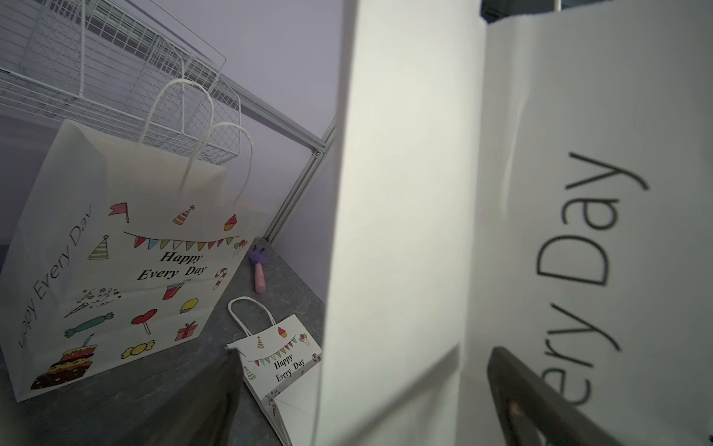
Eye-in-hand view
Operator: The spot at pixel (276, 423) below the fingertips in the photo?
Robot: Yes.
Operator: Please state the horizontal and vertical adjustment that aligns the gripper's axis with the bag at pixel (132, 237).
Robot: Move 25.3 cm left and 5.4 cm down.
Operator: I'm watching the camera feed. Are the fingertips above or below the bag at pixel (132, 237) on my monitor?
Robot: In the frame, the fingertips are below the bag at pixel (132, 237).
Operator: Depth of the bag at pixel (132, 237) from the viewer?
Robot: 27.7 cm or so.
